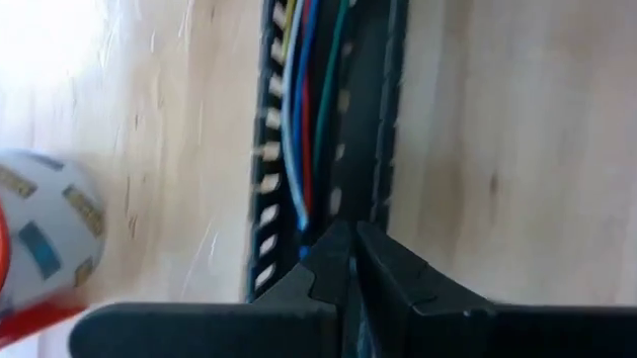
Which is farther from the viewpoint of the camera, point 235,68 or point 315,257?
point 235,68

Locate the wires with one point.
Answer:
(300, 214)

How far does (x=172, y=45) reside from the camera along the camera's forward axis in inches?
7.25

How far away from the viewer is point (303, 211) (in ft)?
0.530

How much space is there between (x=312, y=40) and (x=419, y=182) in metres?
0.087

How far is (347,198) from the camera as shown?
16.4 cm

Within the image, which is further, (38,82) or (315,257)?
(38,82)

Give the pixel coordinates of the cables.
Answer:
(301,116)

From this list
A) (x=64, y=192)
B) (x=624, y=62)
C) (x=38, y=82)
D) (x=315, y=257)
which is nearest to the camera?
(x=315, y=257)

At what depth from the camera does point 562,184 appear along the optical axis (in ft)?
0.486

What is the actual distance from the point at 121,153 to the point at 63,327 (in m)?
0.118

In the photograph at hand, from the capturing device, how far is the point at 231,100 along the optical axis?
0.584ft

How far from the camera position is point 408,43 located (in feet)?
0.521

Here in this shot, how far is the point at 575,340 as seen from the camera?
35 millimetres

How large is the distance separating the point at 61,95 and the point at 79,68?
0.021m

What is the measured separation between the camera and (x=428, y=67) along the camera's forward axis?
0.157m

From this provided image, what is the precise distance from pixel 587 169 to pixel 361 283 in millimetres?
127

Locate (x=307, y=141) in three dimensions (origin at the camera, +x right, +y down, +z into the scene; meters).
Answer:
(-0.006, -0.019, 0.163)

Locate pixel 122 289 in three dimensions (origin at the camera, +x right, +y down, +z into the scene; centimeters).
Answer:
(-11.9, 6.7, 19.6)
